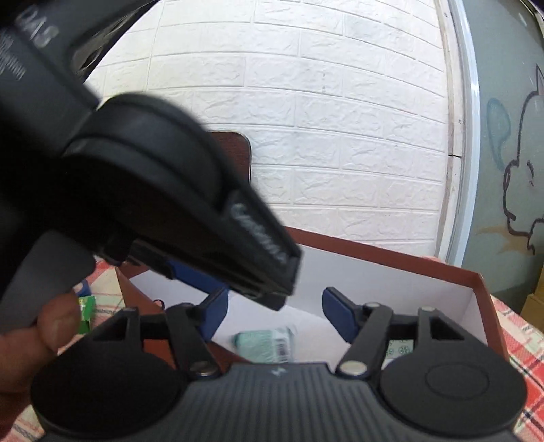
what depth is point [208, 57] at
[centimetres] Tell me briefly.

The depth is 36.4 centimeters.

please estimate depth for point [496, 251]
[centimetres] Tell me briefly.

Around 58.0 centimeters.

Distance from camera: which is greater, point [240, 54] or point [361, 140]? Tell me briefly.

Point [361, 140] is the more distant one.

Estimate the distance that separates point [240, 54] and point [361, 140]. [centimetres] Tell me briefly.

Roughly 28.4 centimeters.

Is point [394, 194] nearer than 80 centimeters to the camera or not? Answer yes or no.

Yes

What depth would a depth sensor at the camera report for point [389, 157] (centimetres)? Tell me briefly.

It's 46.8 centimeters away.

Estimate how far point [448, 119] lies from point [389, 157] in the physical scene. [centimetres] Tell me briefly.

About 21.9 centimeters, straight-line.

